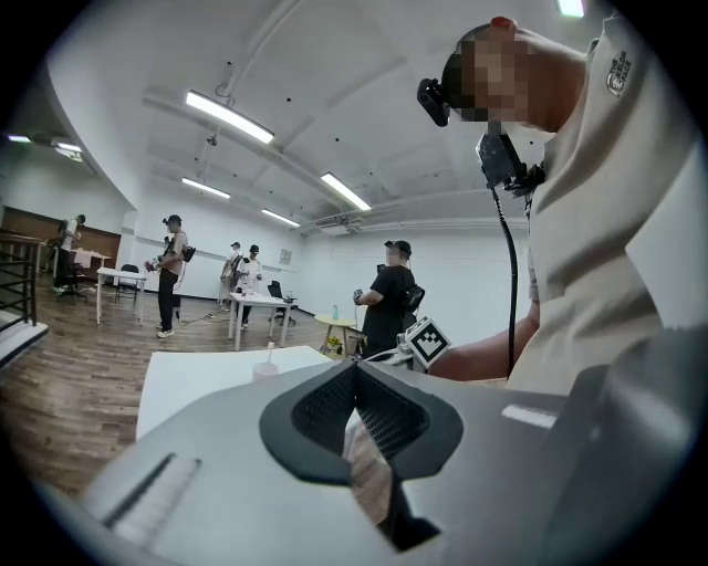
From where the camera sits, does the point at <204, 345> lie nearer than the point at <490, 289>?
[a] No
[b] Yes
b
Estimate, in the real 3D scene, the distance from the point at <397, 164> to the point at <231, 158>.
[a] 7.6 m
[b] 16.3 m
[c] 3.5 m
c
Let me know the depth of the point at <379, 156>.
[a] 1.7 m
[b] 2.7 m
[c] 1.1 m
b
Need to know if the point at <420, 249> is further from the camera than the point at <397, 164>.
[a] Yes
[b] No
a
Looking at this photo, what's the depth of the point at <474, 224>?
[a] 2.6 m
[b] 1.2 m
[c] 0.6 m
a
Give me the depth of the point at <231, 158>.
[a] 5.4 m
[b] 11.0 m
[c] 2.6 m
c
